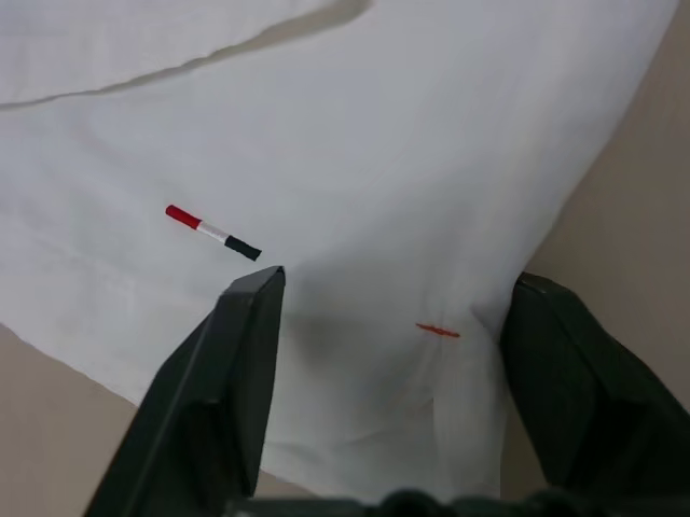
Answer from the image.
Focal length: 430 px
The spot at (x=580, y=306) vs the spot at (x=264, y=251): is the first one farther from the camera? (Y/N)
N
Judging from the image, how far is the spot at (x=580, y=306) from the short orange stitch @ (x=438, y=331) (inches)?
Roughly 1.1 inches in a straight line.
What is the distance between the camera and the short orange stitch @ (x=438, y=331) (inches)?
Depth: 3.6 inches.
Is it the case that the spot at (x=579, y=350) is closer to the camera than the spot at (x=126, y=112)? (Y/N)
Y
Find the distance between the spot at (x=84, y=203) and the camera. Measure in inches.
Close to 5.2 inches.
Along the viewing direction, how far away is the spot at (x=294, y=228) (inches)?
Close to 4.4 inches.
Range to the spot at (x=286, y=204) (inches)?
Estimated at 4.4 inches.
